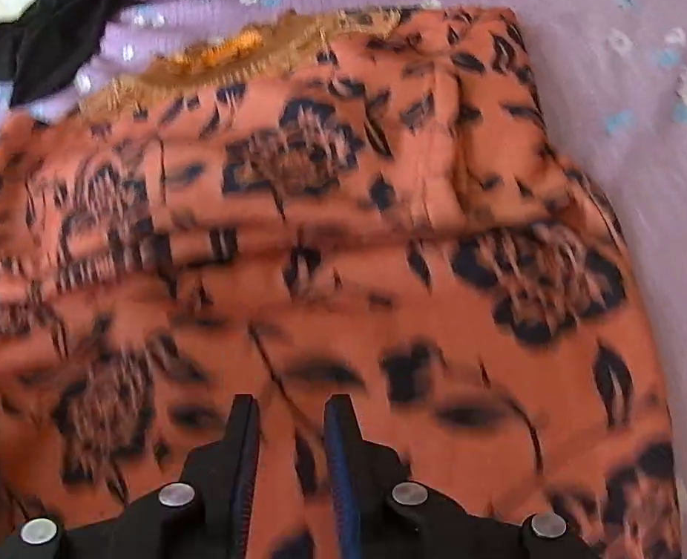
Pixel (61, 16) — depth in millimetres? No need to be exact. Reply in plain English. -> Pixel (61, 16) appears at a camera distance of 444 mm.
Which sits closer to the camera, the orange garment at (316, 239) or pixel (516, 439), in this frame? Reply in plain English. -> In this photo, of the orange garment at (316, 239) and pixel (516, 439), the one closer to the camera is pixel (516, 439).
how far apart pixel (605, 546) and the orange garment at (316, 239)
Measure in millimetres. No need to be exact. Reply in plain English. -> In the real scene, pixel (605, 546) and the orange garment at (316, 239) are separated by 172 mm, point to point.
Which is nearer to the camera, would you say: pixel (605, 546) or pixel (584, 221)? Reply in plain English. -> Comparing pixel (605, 546) with pixel (584, 221), the nearer to the camera is pixel (605, 546).
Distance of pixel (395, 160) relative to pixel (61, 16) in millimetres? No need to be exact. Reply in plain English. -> The distance separating pixel (61, 16) and pixel (395, 160) is roughly 536 mm.
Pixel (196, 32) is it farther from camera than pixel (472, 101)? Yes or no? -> yes
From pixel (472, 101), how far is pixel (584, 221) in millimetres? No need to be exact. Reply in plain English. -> From pixel (472, 101) to pixel (584, 221) it is 93 mm.
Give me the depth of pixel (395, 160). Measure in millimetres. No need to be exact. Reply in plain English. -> From where the picture was taken, pixel (395, 160) is about 216 mm away.
